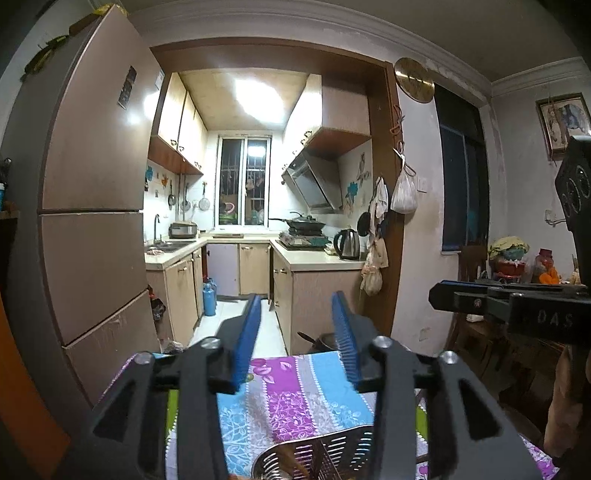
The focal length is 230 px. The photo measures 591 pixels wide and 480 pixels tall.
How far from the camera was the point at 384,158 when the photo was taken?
126.1 centimetres

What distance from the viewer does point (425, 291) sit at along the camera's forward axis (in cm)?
127.5

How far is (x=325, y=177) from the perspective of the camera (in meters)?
1.985

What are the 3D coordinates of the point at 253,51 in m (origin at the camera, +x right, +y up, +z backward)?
(-0.248, 1.107, -0.992)

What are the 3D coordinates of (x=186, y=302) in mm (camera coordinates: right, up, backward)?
(-882, -502, -1653)

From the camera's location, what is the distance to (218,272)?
8.828 feet

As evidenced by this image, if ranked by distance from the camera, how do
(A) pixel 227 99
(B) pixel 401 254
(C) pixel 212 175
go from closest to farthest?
(B) pixel 401 254, (A) pixel 227 99, (C) pixel 212 175

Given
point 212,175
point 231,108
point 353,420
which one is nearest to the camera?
point 353,420

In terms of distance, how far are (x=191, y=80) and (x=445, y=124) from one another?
7.133ft

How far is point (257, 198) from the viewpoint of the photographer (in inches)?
130.06

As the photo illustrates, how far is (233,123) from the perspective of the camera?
2749 millimetres

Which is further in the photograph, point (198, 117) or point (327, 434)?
point (198, 117)

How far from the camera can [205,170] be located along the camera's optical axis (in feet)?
9.704

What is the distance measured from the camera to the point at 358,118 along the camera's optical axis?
1.370 meters

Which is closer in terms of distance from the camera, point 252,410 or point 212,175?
point 252,410

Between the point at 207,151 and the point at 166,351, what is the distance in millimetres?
2692

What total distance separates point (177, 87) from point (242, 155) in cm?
174.7

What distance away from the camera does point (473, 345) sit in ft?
4.252

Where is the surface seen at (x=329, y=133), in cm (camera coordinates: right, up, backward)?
(23.6, 73.6, -146.2)

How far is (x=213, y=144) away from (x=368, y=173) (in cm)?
239.0

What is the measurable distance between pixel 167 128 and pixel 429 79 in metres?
1.980

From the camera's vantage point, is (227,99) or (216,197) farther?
(216,197)

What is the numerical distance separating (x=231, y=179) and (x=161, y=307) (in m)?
2.340
